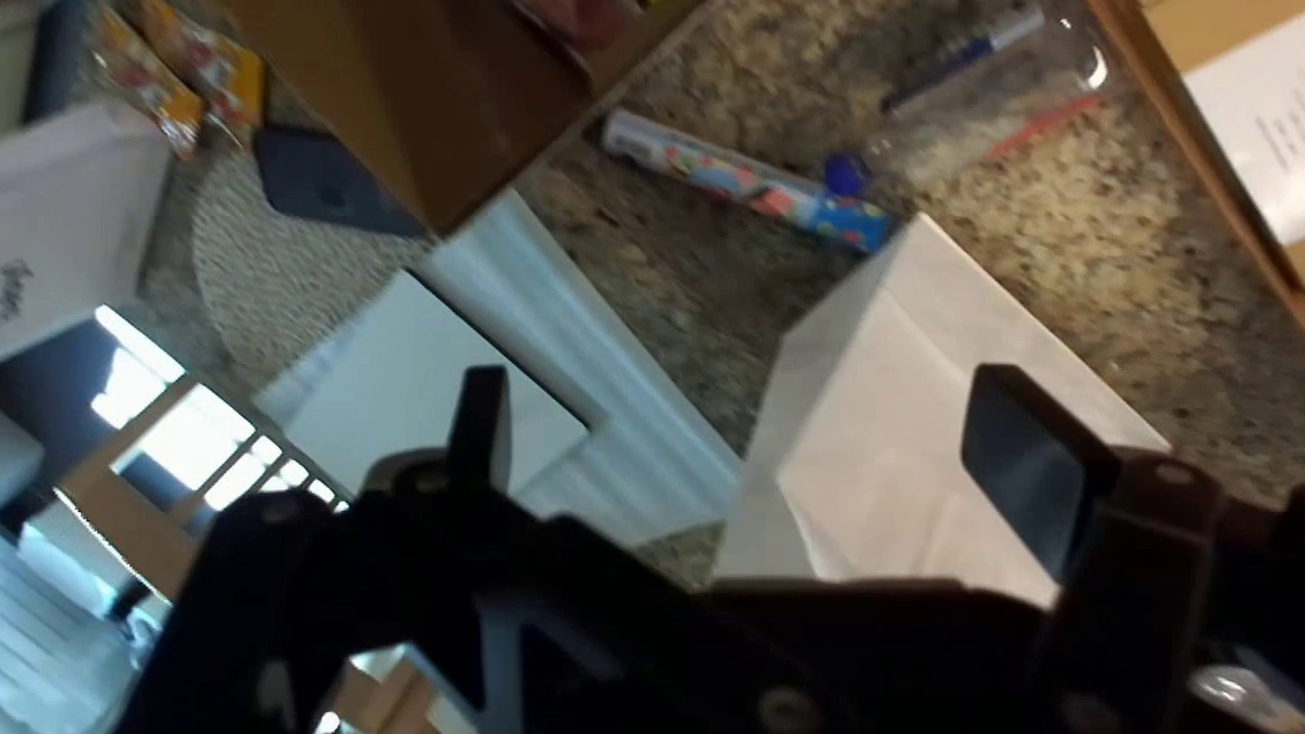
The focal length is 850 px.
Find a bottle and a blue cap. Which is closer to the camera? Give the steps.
Bottle: at (1024, 76), depth: about 54.8 cm
Blue cap: at (844, 177), depth: about 62.2 cm
Comparison: 54.8 < 62.2
Answer: bottle
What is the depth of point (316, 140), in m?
0.65
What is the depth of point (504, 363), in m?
0.70
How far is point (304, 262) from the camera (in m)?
0.75
